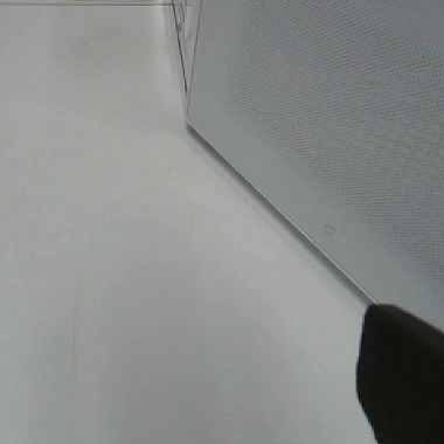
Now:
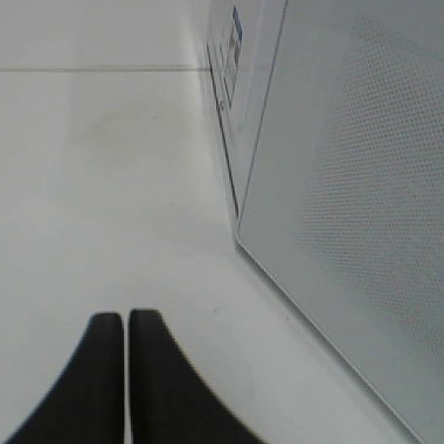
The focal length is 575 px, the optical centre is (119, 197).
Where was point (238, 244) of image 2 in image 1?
[189, 125]
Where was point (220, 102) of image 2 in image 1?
[178, 25]
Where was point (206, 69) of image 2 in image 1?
[169, 4]
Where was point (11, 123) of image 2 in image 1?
[7, 44]
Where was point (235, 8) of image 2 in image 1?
out of view
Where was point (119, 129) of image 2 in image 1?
[96, 48]
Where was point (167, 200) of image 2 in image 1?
[135, 98]
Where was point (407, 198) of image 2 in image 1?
[289, 50]
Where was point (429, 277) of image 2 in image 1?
[305, 106]
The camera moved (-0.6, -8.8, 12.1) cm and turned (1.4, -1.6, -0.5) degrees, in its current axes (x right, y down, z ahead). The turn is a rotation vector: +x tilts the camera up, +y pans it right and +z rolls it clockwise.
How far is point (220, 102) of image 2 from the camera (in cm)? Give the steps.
Match in image 1: (178, 25)
Lens distortion: small
Without the rotation = (178, 25) rotated by (-1.4, 1.6, 0.5) degrees = (195, 40)
Parallax in y = 40 − 102 = -62 px
Pixels from centre = 40 − 197 = -157 px
Depth = (focal length × move down − pixels from centre × move ahead) / parallax = (575 × (-8.8) − (-157) × 12.1) / (-62) = (-5060 − (-1899.7)) / (-62) = -3160.3 / (-62) = 51.0 cm
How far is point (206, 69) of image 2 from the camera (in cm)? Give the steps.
Match in image 1: (169, 4)
Lens distortion: small
Without the rotation = (169, 4) rotated by (-1.4, 1.6, 0.5) degrees = (186, 19)
Parallax in y = 19 − 69 = -50 px
Pixels from centre = 19 − 197 = -178 px
Depth = (focal length × move down − pixels from centre × move ahead) / parallax = (575 × (-8.8) − (-178) × 12.1) / (-50) = (-5060 − (-2153.8)) / (-50) = -2906.2 / (-50) = 58.1 cm
